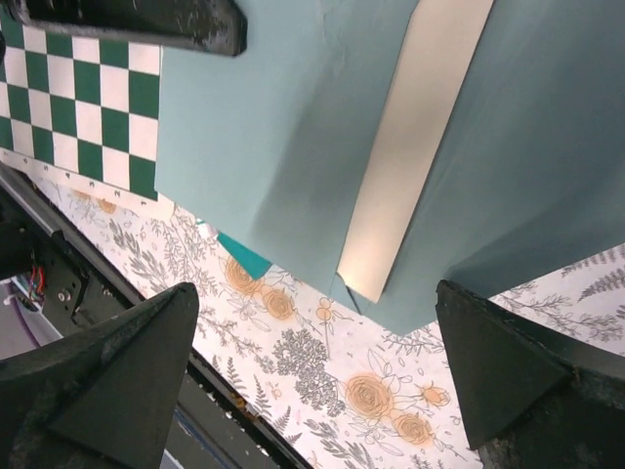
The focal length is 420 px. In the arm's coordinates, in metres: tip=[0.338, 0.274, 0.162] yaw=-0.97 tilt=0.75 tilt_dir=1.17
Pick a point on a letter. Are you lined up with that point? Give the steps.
Letter: at (408, 147)
Where the gripper would land if it went straight down: (332, 278)
Gap right in the image ≈ 0.029 m
Gap up in the image ≈ 0.051 m
Image right, in the arm's axes = (cos(yaw), sin(yaw)) = (cos(-0.97), sin(-0.97)) = (0.565, -0.825)
Image up, in the arm's axes = (-sin(yaw), cos(yaw)) = (0.825, 0.565)
Move = gap right × image right + gap up × image up = 0.029 × (0.565, -0.825) + 0.051 × (0.825, 0.565) = (0.058, 0.005) m
New position = tip + move = (0.338, 0.274) + (0.058, 0.005) = (0.396, 0.279) m
Length of the move = √(0.058² + 0.005²) = 0.058 m
Lined up (within 0.02 m)? 0.058 ≥ 0.02, so no
